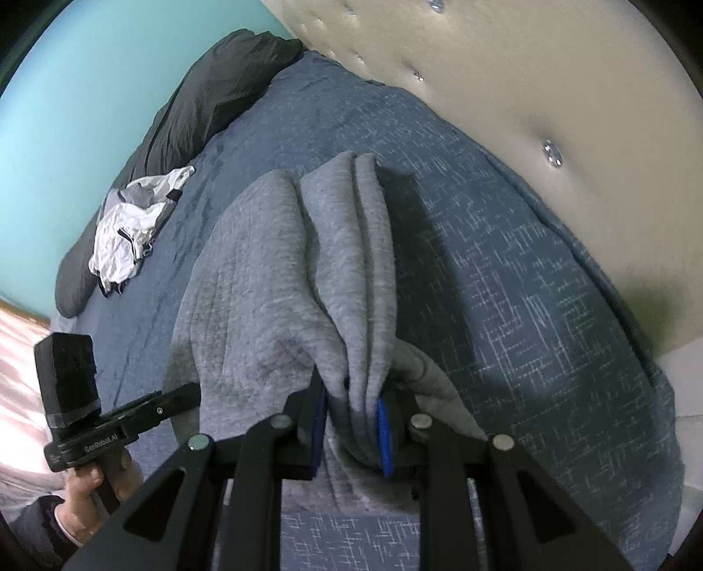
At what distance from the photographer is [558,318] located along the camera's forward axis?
4.62 inches

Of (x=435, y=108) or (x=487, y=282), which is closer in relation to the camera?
(x=487, y=282)

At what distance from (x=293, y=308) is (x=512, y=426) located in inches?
5.15

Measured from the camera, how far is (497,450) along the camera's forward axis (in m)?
0.062

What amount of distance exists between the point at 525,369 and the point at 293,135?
1.503 ft

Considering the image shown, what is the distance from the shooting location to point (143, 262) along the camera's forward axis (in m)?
0.595

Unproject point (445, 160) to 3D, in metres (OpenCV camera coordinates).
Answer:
(0.080, -0.121, 0.196)

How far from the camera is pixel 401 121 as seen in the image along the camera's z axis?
0.241 metres

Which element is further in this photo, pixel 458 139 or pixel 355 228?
pixel 458 139

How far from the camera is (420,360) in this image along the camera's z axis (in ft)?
0.392

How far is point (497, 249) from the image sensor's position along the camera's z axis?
0.151 metres

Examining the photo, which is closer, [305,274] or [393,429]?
[393,429]

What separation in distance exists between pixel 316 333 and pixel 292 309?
0.023 m

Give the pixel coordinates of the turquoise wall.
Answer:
(88, 88)

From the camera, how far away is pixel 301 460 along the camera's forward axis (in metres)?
0.067

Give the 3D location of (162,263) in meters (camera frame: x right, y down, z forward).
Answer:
(-0.444, -0.094, 0.514)

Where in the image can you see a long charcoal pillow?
(211, 97)

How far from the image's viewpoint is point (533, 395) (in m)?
0.112

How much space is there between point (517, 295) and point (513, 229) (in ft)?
0.152
